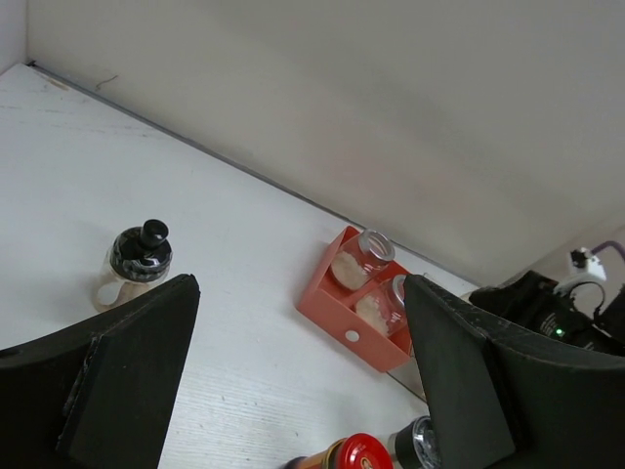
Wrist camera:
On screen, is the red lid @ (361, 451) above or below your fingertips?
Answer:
below
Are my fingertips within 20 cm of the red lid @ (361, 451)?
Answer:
no
